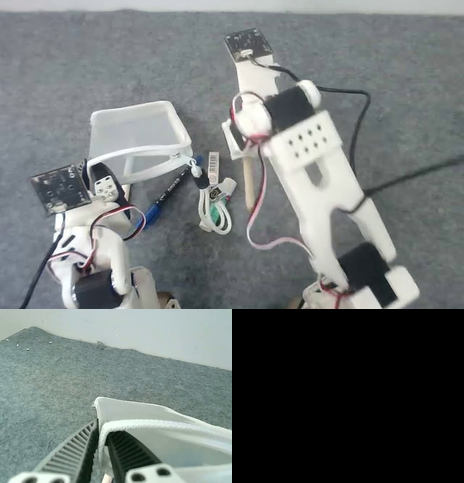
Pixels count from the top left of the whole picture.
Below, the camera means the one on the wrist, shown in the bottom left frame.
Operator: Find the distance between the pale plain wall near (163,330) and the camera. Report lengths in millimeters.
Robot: The camera is 466 millimeters from the pale plain wall near (163,330).
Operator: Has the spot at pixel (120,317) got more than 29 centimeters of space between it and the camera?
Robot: yes
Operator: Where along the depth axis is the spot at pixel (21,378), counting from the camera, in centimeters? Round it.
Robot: About 39 centimeters from the camera.
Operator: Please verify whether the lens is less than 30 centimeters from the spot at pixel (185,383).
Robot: no
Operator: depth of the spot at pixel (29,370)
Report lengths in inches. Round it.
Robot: Depth: 16 inches.
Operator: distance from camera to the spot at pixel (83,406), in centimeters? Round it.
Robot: That's 35 centimeters.
